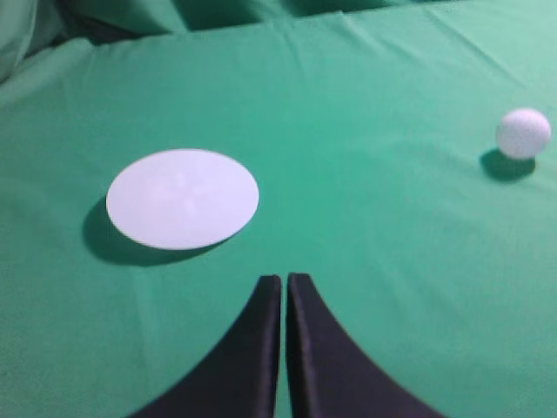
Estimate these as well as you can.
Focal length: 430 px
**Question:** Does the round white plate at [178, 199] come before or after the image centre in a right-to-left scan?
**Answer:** after

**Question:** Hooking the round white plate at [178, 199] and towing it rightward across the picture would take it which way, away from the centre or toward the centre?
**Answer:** toward the centre

